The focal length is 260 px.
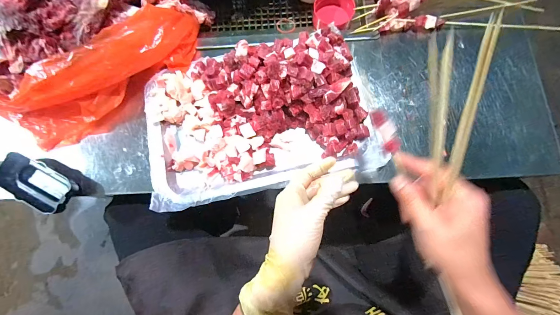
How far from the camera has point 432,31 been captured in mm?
401

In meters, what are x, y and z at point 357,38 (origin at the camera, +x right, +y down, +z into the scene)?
(0.124, -0.190, 0.410)

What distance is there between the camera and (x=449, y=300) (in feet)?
0.86

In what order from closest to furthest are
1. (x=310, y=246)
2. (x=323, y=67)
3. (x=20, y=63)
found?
(x=310, y=246)
(x=323, y=67)
(x=20, y=63)

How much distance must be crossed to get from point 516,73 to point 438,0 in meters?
0.17

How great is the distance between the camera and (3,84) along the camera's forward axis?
0.34 meters

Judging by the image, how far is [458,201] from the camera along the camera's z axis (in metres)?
0.23

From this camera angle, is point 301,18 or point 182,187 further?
point 301,18

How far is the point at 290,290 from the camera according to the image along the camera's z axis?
0.829ft

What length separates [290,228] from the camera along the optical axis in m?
0.26

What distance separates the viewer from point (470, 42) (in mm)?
399

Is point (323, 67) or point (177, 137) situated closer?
point (323, 67)

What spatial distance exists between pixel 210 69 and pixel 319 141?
0.592 ft

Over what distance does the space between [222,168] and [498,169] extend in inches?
14.91

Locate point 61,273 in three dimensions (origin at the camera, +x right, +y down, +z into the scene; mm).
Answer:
(-725, 383, 850)

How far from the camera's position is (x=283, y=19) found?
443 mm

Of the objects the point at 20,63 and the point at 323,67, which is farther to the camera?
the point at 20,63

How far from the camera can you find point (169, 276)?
378mm

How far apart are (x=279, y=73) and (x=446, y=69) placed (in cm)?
26.7

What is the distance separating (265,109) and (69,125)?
11.59 inches

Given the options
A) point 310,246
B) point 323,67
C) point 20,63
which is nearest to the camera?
point 310,246

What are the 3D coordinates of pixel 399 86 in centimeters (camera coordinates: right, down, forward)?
(18.2, -10.8, 38.9)

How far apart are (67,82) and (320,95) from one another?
1.084ft
